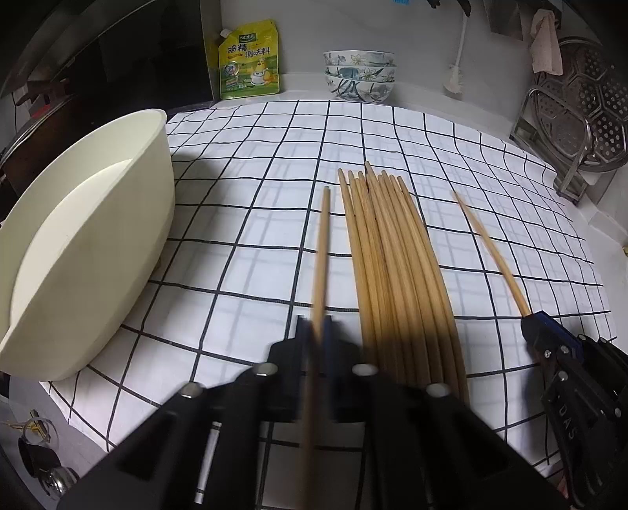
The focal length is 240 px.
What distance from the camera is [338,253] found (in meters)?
0.159

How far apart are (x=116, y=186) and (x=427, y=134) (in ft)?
1.150

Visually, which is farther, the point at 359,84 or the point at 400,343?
the point at 359,84

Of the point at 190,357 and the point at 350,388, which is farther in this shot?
the point at 190,357

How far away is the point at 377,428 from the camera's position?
5.1 cm

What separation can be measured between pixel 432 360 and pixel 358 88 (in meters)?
0.358

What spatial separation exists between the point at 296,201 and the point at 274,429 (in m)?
0.160

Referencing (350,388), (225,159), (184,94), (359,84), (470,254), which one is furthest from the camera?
(184,94)

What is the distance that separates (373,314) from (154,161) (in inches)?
6.37

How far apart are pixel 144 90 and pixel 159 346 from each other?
1.829ft

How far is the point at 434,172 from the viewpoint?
0.737 ft

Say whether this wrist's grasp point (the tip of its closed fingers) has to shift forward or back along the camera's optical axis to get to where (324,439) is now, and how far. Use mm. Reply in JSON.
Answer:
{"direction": "back", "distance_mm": 37}

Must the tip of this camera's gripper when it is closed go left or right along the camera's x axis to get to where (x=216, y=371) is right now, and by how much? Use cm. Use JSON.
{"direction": "left", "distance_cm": 5.1}

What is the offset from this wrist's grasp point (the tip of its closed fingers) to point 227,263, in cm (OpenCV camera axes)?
(-5.7, -3.5, 2.3)

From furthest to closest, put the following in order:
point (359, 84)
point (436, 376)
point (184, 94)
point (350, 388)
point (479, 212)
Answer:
point (184, 94), point (359, 84), point (479, 212), point (436, 376), point (350, 388)

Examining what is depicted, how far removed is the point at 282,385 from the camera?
7.3cm

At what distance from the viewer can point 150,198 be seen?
0.117 metres

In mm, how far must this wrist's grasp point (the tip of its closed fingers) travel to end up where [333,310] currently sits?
15

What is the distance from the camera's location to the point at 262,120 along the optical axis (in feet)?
0.922

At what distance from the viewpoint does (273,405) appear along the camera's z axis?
0.065 meters

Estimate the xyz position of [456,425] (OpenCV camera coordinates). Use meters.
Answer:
(0.042, 0.048, 0.049)

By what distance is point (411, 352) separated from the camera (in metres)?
0.117

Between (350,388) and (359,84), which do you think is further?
(359,84)

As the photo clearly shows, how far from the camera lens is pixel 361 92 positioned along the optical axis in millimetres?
292

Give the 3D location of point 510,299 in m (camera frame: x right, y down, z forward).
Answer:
(0.151, 0.028, 0.138)

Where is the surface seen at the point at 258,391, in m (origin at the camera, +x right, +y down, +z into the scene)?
(-0.017, 0.040, 0.066)

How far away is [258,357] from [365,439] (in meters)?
0.070
